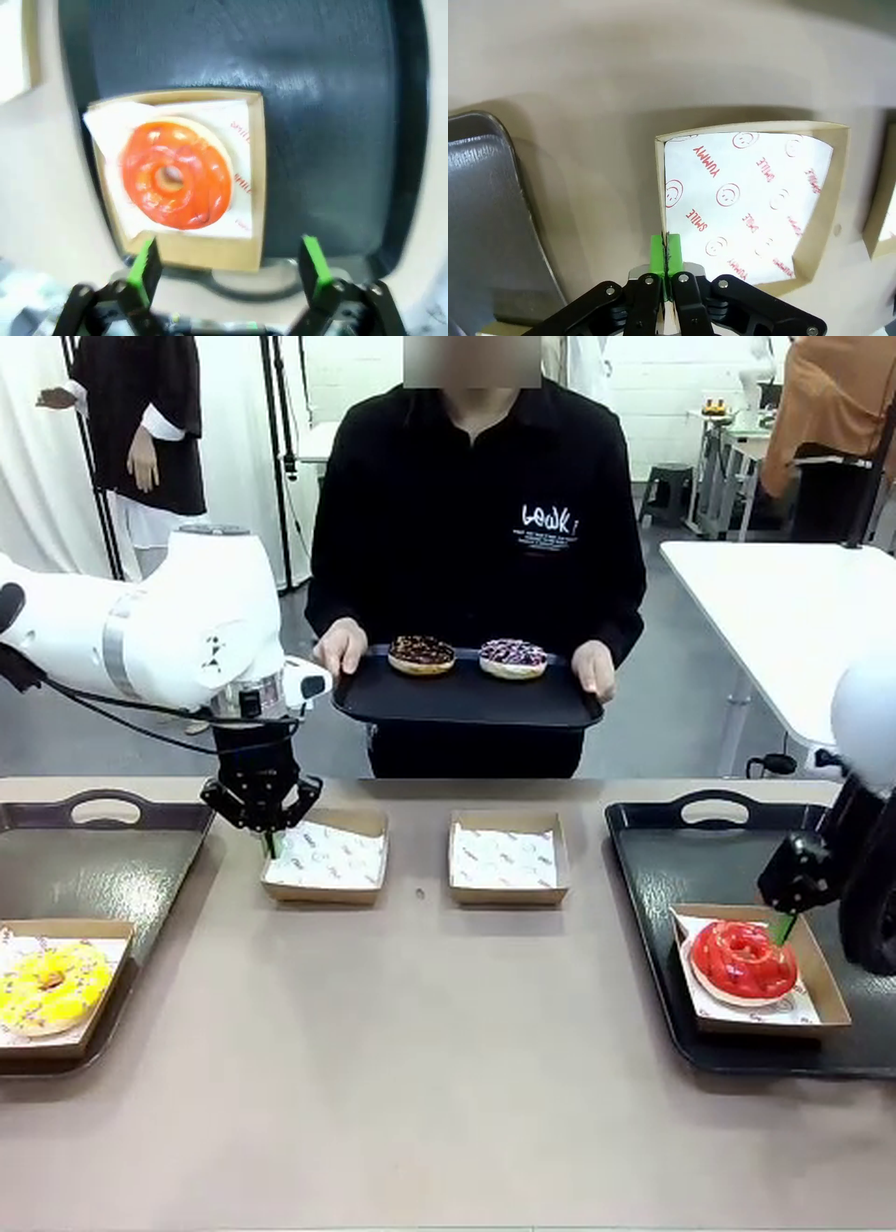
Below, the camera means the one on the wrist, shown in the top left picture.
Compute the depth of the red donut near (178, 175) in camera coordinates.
about 0.182 meters
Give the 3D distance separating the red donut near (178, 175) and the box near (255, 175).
about 0.055 meters
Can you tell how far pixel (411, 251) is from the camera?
about 0.212 meters
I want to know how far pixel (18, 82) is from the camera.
about 0.191 meters
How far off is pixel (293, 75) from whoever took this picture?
about 0.171 meters
